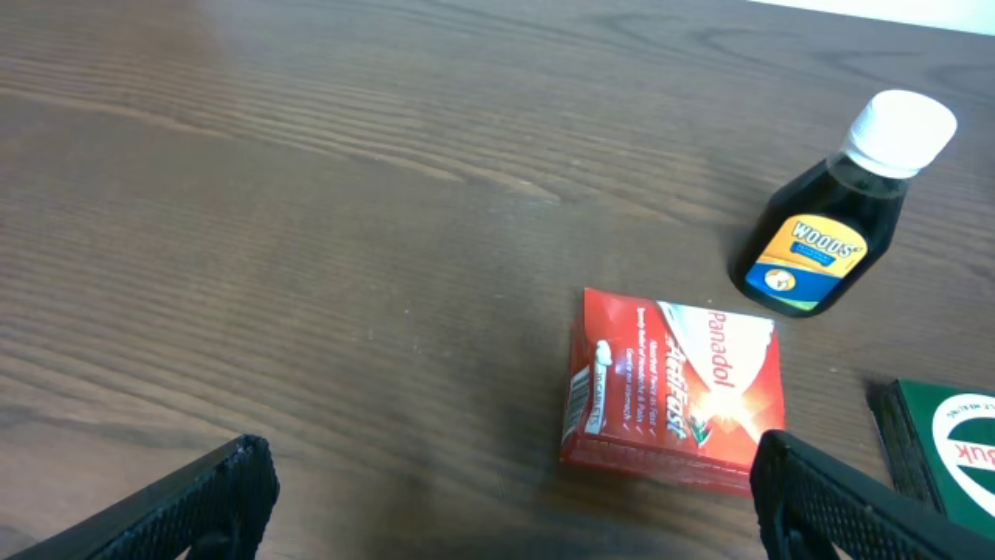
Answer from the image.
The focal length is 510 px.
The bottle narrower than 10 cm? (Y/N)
Y.
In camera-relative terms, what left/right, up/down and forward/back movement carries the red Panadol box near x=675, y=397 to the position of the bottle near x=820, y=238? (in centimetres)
7.3 right, 6.4 up, 2.7 forward
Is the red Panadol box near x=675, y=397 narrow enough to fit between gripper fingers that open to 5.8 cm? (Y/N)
N.
